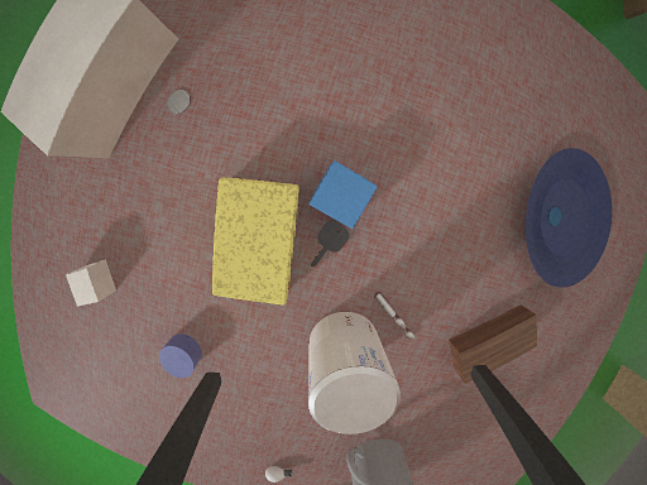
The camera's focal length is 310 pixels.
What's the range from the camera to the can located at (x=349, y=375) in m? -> Approx. 0.212 metres
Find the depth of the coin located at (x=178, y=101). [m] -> Approx. 0.268 metres
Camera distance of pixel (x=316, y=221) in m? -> Approx. 0.300 metres
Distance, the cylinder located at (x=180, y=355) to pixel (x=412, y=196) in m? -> Approx. 0.295 metres
